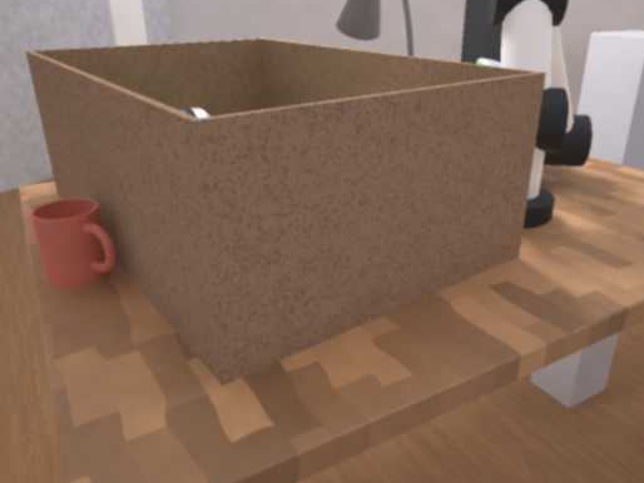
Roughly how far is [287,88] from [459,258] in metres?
0.534

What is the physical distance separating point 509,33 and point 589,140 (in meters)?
0.250

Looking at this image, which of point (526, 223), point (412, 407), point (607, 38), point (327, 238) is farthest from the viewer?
point (607, 38)

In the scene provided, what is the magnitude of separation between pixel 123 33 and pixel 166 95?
4.082 feet

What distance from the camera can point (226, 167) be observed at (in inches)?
15.40

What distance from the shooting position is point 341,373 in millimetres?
468

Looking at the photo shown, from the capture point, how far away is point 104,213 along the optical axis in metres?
0.655

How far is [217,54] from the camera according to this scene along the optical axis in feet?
3.189

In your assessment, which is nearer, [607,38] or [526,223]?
[526,223]

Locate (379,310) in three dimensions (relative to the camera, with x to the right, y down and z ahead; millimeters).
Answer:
(57, 69, 544)

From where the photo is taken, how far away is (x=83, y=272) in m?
0.612

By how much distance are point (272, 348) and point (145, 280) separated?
18.0cm

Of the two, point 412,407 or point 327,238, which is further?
point 327,238

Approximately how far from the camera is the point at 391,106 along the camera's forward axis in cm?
46.3

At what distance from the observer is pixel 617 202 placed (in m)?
0.833

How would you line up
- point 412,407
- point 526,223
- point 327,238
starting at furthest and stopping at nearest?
point 526,223 > point 327,238 > point 412,407

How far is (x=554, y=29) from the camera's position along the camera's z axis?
2.489 ft

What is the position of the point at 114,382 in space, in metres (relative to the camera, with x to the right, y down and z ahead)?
(-0.173, 0.118, 0.465)

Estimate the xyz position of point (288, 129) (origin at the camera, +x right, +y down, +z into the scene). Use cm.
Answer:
(-2.5, -8.4, 41.1)

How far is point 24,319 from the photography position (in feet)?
7.606

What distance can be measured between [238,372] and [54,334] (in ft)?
0.649

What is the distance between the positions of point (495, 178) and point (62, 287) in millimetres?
490

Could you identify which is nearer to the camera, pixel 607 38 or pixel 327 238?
pixel 327 238
